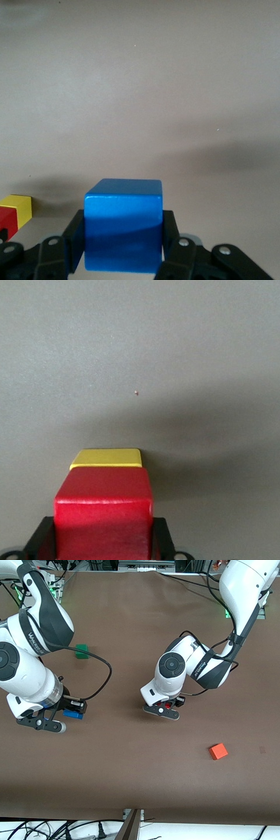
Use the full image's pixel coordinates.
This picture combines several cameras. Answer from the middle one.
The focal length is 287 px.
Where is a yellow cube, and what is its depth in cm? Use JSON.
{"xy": [105, 458], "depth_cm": 20.6}
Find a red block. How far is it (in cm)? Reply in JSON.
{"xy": [103, 525], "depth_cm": 14.2}
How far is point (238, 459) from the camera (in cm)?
22.9
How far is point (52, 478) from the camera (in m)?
0.233
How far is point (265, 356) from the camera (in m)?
0.217
